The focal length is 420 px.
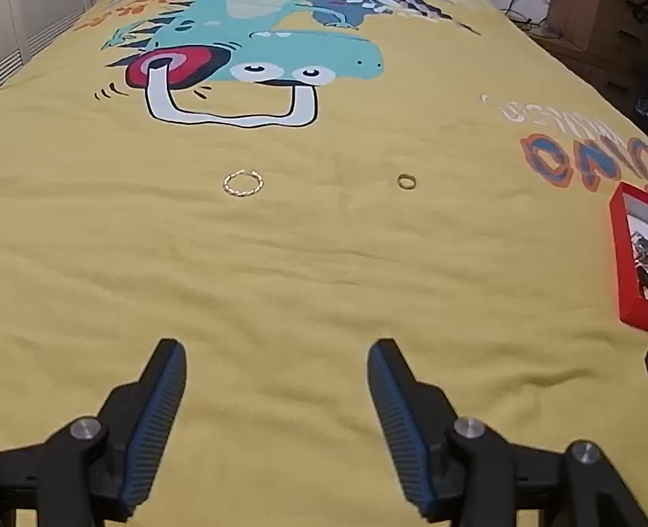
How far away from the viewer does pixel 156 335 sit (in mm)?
297

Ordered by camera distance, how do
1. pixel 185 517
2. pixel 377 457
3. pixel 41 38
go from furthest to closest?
pixel 41 38
pixel 377 457
pixel 185 517

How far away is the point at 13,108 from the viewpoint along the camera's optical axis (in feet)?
1.806

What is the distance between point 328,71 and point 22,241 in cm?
50.1

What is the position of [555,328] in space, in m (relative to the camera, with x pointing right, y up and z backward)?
(0.203, -0.058, -0.323)

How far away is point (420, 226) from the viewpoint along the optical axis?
39.4 centimetres

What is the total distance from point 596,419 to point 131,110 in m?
0.646

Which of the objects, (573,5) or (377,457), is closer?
(377,457)

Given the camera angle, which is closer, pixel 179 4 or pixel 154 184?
pixel 154 184

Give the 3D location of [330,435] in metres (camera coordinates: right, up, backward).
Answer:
(0.006, -0.114, -0.262)

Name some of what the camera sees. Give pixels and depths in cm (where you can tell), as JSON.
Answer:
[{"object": "dresser", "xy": [594, 10], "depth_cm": 127.8}, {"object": "thin gold bracelet", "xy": [243, 184]}, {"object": "small gold ring", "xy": [408, 183]}, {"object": "red jewelry box", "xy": [629, 256], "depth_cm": 35.8}]

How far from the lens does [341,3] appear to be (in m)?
0.998

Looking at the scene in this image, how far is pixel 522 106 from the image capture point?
620 mm

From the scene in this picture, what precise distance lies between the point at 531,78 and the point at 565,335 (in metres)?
0.663

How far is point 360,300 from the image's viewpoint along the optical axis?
33.4 centimetres

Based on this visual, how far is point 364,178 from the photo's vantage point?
0.433 m

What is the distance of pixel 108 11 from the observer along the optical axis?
93.6 centimetres

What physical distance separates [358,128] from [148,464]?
1.570 feet
